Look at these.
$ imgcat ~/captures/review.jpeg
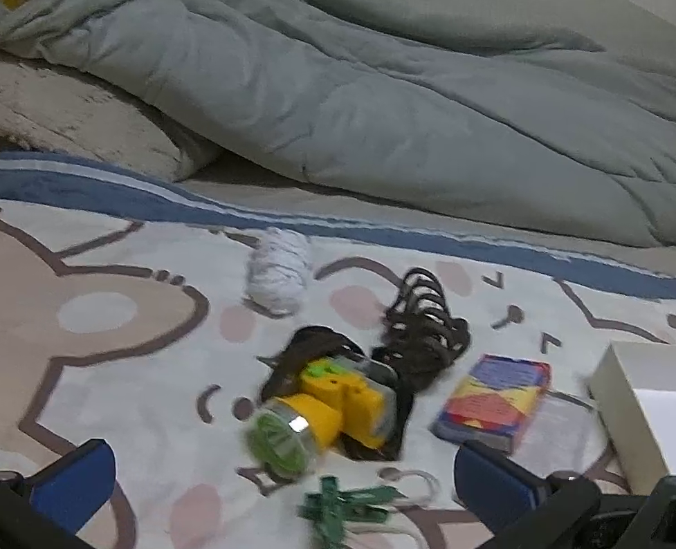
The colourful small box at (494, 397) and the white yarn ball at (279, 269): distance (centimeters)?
19.8
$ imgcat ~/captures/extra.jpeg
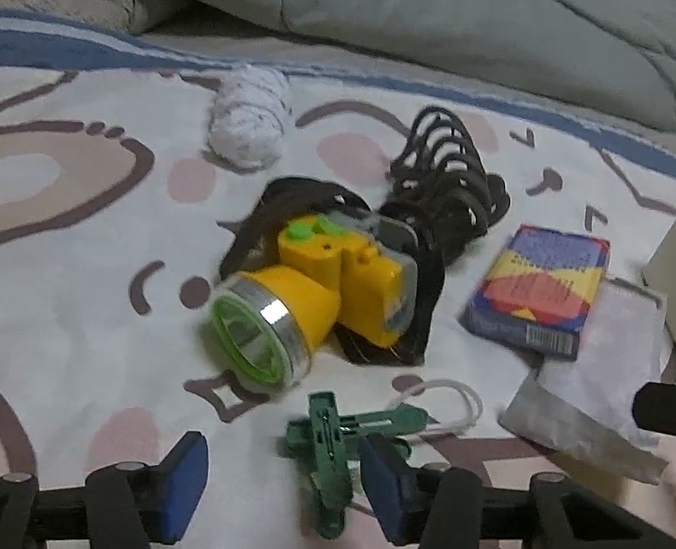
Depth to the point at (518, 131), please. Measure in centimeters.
37.5
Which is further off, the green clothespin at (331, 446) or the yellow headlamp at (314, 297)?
yellow headlamp
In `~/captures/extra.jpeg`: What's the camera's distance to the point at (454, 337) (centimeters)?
25.1
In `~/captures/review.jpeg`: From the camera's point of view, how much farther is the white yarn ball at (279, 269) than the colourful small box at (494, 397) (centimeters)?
6.8
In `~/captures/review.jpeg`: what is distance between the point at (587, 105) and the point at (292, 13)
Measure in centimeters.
47.9
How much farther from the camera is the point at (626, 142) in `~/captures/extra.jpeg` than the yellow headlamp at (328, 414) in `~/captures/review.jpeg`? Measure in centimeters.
17.1
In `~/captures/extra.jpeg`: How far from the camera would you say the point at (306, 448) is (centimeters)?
19.0
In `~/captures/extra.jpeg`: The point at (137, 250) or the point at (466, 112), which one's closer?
point at (137, 250)
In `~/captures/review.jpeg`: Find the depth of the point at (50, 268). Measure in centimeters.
40.0
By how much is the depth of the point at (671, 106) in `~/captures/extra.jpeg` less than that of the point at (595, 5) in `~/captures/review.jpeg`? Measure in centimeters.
42.9
